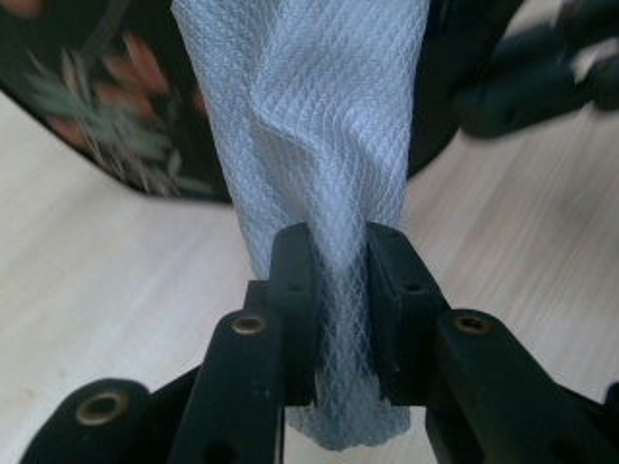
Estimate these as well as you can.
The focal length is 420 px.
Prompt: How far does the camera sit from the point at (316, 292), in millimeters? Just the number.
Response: 80

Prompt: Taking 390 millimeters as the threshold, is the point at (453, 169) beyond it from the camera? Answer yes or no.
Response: no

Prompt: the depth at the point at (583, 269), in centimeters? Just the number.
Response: 24.3

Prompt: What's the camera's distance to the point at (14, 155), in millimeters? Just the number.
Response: 225

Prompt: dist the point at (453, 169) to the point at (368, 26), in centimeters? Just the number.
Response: 17.6

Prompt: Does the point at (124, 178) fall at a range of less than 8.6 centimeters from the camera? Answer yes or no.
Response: no

